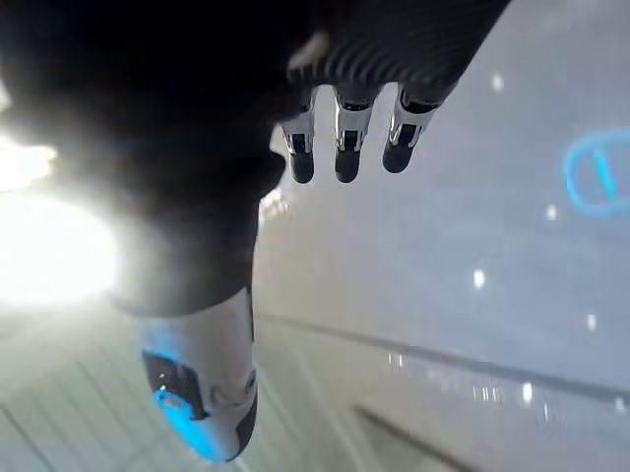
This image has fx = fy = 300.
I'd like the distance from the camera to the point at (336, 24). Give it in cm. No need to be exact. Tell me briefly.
Roughly 5 centimeters from the viewpoint.
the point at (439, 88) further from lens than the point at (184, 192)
Yes.
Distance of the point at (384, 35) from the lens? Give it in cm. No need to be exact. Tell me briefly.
Maybe 5 centimeters.
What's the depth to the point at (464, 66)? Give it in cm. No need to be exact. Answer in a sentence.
The point at (464, 66) sits about 7 centimeters away.
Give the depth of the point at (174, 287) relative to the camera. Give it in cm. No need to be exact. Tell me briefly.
7 centimeters, roughly.
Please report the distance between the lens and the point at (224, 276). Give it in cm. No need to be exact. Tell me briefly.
Close to 7 centimeters.
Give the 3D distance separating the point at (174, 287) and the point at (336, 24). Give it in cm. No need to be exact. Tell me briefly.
Somewhere around 6 centimeters.
